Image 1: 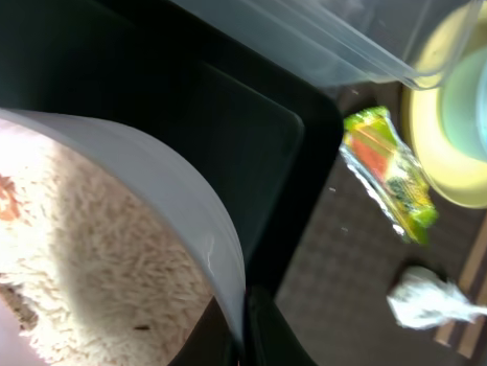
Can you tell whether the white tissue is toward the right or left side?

right

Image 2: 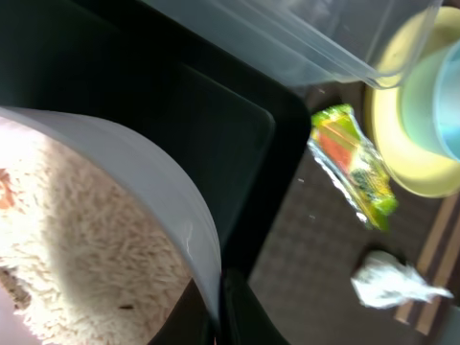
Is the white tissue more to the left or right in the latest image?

right

